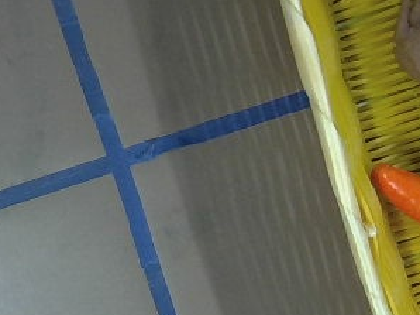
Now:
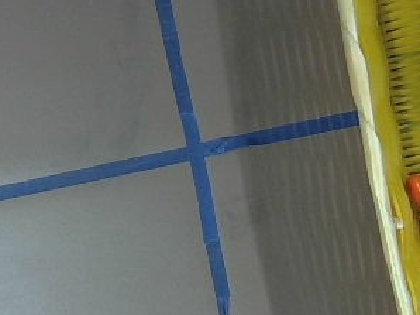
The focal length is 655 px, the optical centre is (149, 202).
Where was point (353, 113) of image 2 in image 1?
[300, 95]
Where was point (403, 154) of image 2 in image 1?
[364, 138]
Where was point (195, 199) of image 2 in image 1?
[124, 218]
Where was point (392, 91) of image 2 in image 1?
[344, 63]
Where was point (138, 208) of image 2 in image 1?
[57, 236]
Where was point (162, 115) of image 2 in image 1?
[72, 120]
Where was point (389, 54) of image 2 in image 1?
[337, 19]
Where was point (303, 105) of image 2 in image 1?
[241, 90]
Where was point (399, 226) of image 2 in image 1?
[372, 233]
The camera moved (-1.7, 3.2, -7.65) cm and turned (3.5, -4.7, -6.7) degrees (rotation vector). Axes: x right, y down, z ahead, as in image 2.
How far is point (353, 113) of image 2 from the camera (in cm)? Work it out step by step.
Match in image 1: (300, 95)
Lens distortion: small
Corrected for the turn = (300, 95) rotated by (-3.5, 4.7, 6.7) degrees = (366, 155)
Disparity in y = 155 - 113 = 42 px
Pixels from centre = 155 - 202 = -47 px
Depth = (focal length * move down - pixels from centre * move ahead) / disparity = (655 * 3.2 - (-47) * (-7.65)) / 42 = (2096 - 359.55) / 42 = 1736.45 / 42 = 41.3 cm
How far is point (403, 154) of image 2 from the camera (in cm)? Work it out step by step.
Match in image 1: (364, 138)
Lens distortion: small
Corrected for the turn = (364, 138) rotated by (-3.5, 4.7, 6.7) degrees = (428, 206)
Disparity in y = 206 - 154 = 52 px
Pixels from centre = 206 - 202 = 4 px
Depth = (focal length * move down - pixels from centre * move ahead) / disparity = (655 * 3.2 - 4 * (-7.65)) / 52 = (2096 - (-30.6)) / 52 = 2126.6 / 52 = 40.9 cm
